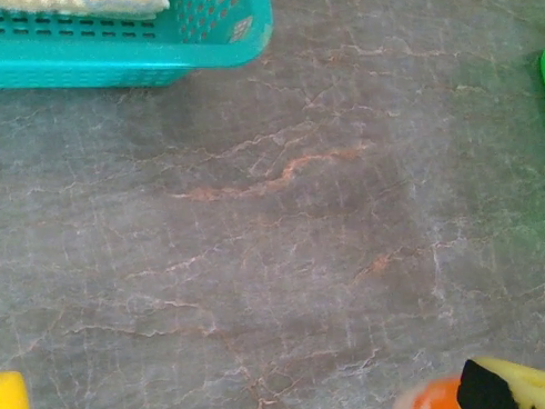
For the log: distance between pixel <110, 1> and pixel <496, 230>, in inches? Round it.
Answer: 16 in
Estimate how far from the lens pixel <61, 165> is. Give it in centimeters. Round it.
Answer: 30 cm
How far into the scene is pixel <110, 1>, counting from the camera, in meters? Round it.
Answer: 0.30 m
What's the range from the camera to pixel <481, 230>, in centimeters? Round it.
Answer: 44 cm
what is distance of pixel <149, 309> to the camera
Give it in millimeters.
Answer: 301 mm
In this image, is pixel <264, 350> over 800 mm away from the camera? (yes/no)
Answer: no
